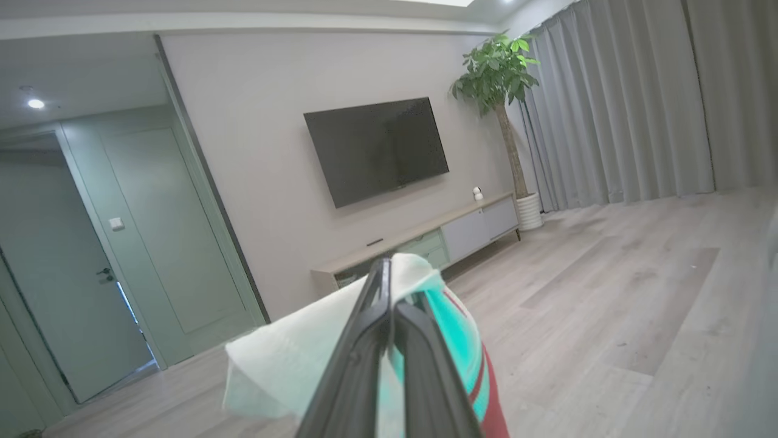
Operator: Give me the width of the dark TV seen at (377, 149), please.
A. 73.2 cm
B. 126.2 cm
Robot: A
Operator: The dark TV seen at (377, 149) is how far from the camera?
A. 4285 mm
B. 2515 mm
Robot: B
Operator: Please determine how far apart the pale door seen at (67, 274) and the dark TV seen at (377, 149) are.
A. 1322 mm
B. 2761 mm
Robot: B
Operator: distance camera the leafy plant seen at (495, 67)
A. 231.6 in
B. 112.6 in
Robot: B
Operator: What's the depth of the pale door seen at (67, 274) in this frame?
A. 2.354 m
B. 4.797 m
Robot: A
